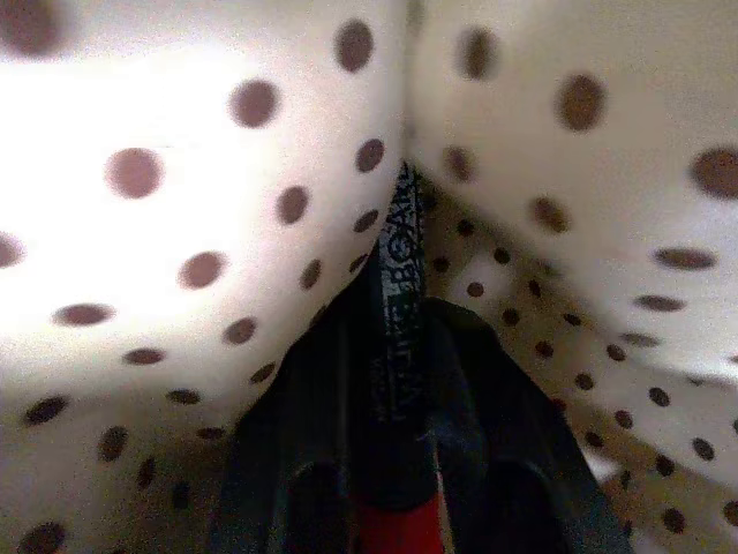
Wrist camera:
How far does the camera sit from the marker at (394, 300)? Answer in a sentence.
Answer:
The photo places the marker at (394, 300) at a depth of 80 mm.
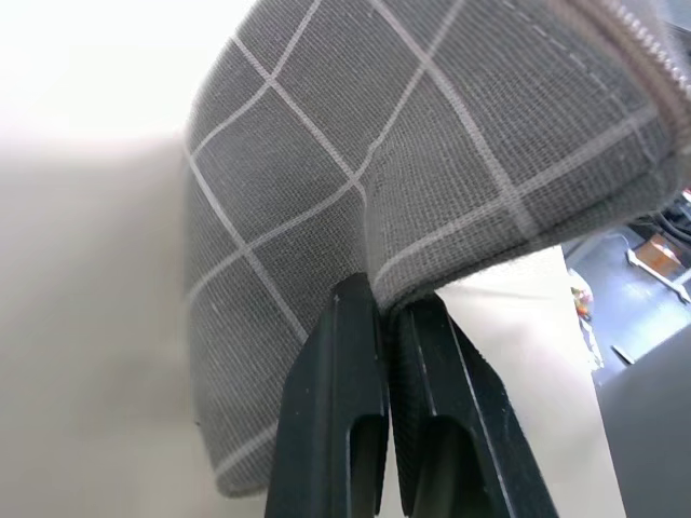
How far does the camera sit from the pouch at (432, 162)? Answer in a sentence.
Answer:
The photo places the pouch at (432, 162) at a depth of 77 mm.
